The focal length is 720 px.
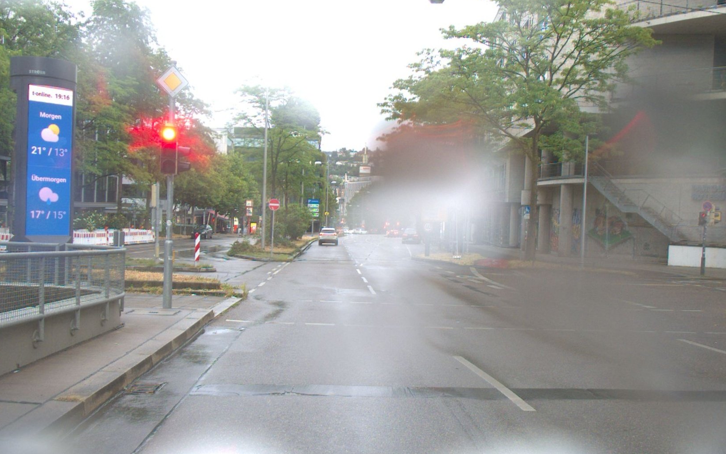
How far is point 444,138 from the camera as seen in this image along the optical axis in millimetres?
44243

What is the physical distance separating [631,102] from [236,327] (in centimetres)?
3581

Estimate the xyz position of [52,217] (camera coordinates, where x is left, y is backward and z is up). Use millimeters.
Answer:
(7257, -16574, 208)

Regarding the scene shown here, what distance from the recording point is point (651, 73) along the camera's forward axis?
140ft

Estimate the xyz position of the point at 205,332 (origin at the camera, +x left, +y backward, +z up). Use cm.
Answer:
(250, -1128, -159)

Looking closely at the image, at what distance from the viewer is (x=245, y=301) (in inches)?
625

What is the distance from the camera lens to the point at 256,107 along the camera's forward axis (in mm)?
46020

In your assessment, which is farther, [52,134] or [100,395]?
[52,134]

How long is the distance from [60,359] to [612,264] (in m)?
33.5

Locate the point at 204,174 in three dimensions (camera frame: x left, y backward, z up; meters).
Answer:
(17.67, -79.57, 5.60)

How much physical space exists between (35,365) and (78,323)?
118 centimetres

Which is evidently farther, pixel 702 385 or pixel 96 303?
pixel 96 303

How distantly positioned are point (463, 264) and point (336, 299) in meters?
20.4

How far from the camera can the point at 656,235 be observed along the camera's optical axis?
41.6m

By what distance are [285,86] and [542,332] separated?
37095mm

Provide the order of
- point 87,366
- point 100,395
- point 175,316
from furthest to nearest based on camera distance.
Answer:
1. point 175,316
2. point 87,366
3. point 100,395

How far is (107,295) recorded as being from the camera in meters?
9.30

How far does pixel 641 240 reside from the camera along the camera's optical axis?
42384 millimetres

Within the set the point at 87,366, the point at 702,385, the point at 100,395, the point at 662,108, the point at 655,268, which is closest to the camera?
the point at 100,395

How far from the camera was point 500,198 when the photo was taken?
70654 mm

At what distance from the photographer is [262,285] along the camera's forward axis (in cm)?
2086

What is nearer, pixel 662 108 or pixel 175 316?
pixel 175 316

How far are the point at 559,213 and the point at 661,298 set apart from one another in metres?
31.8
